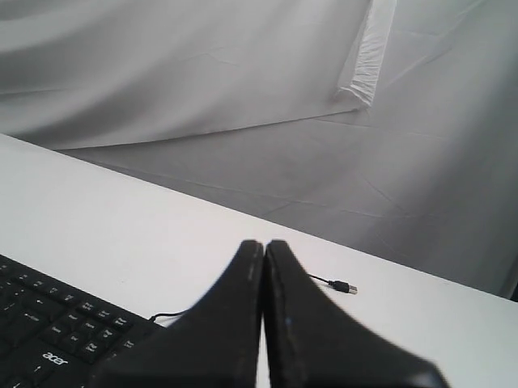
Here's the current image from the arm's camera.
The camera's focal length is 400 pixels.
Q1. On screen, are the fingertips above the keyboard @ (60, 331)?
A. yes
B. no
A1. A

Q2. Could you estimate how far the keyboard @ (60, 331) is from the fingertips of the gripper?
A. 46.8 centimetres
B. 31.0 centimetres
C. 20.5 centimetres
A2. B

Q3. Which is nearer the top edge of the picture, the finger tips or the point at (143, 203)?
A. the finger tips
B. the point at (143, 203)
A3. B

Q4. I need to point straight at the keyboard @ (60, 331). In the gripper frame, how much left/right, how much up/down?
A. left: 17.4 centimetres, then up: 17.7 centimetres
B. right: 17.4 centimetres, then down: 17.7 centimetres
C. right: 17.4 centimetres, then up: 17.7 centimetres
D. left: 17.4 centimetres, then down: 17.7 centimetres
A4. D

